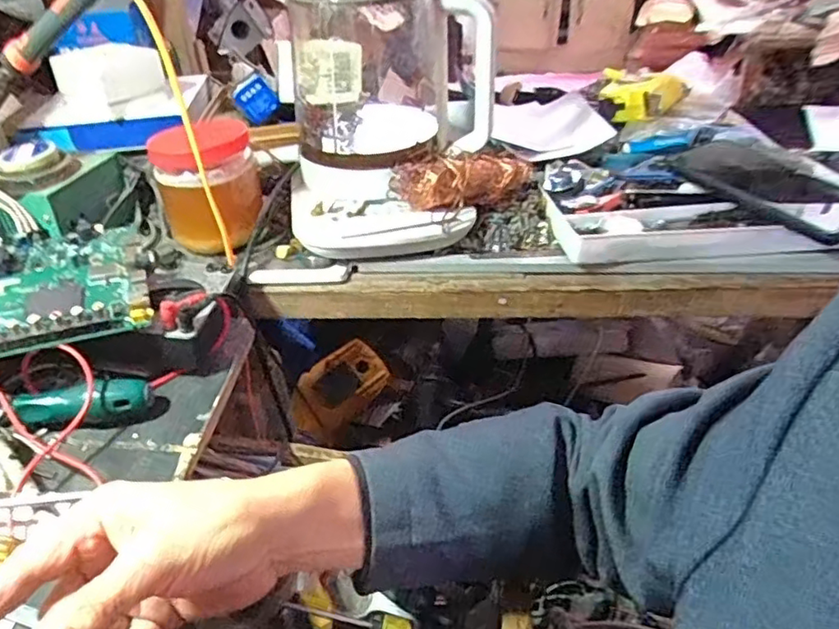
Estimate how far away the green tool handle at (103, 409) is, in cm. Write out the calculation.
Edge pixels: (13, 408), (154, 399)
Real span ~ 10.1 cm
Apparent span = sqrt((154 - 13)**2 + (408 - 399)**2) = 141 px
Focal length ~ 630 px
Depth = focal length * real span / apparent span = 630 * 10.1 / 141 = 45.1 cm
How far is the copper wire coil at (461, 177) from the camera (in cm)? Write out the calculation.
Edge pixels: (389, 186), (532, 173)
Real span ~ 13.3 cm
Apparent span = sqrt((532 - 389)**2 + (186 - 173)**2) = 144 px
Depth = focal length * real span / apparent span = 630 * 13.3 / 144 = 58.2 cm
